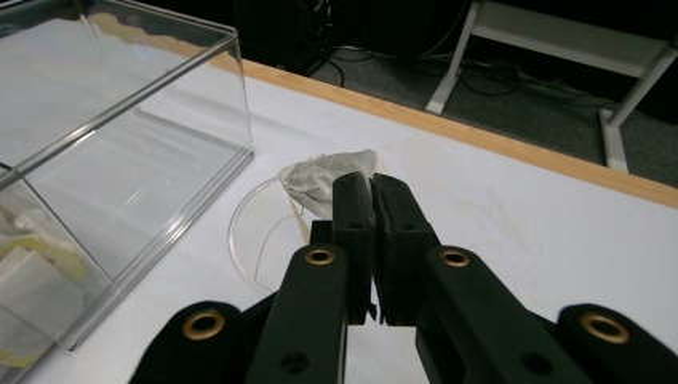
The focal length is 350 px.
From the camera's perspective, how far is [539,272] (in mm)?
252

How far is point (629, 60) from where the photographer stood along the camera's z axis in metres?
1.429

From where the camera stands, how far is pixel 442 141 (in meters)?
0.347

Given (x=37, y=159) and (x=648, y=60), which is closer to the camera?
(x=37, y=159)

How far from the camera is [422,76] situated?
178.7 cm

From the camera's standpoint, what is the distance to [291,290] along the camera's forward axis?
6.3 centimetres

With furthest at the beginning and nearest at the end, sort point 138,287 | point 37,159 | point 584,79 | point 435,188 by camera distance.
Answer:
point 584,79
point 435,188
point 138,287
point 37,159

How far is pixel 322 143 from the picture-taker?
1.085 feet

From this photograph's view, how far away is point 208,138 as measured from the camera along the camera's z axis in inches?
9.56

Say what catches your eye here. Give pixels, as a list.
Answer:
- clear cup (264, 232)
- tea bag (323, 178)

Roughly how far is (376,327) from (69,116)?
313 mm

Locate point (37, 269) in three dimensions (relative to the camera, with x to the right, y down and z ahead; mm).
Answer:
(-140, 36, 160)

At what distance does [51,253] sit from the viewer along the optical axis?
164 millimetres

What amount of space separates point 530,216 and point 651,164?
166.9 cm

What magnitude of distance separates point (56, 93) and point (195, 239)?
0.176 m

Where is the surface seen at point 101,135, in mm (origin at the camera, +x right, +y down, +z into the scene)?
(-112, -27, 163)

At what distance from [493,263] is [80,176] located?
0.259 metres

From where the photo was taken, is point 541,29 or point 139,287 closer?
point 139,287
